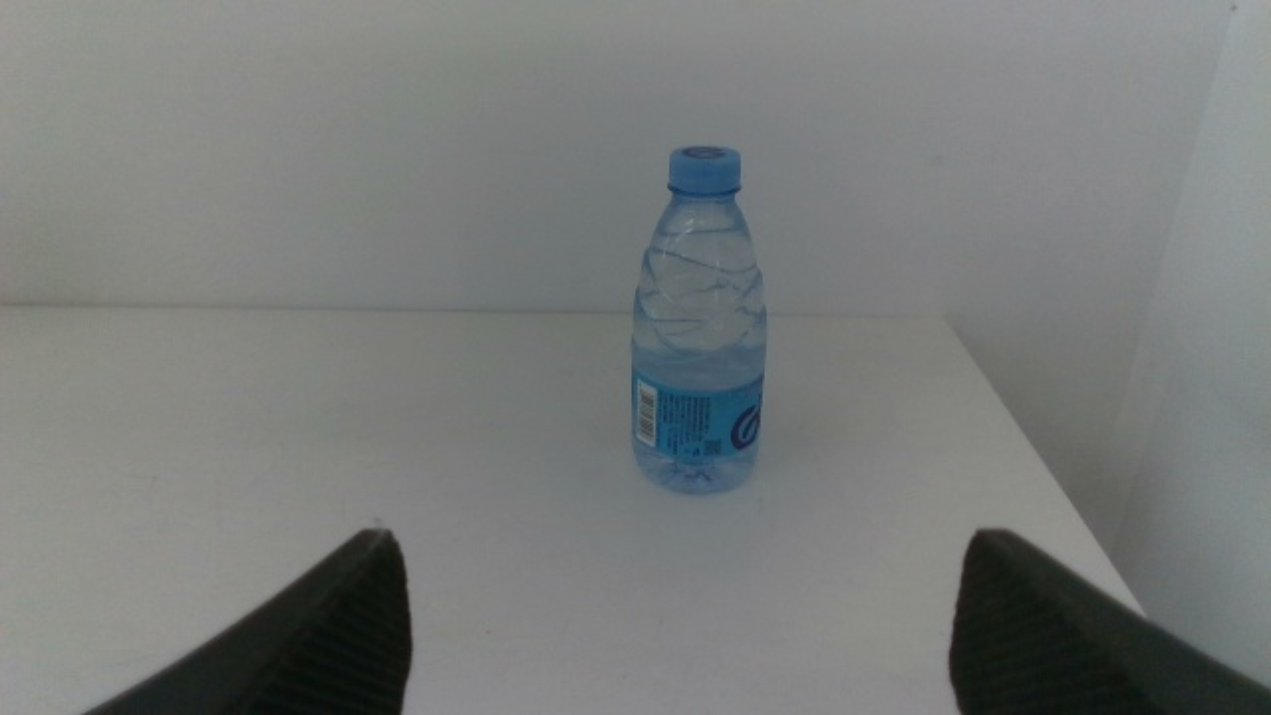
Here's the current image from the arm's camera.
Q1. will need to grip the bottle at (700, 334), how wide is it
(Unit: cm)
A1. Approximately 6.2 centimeters.

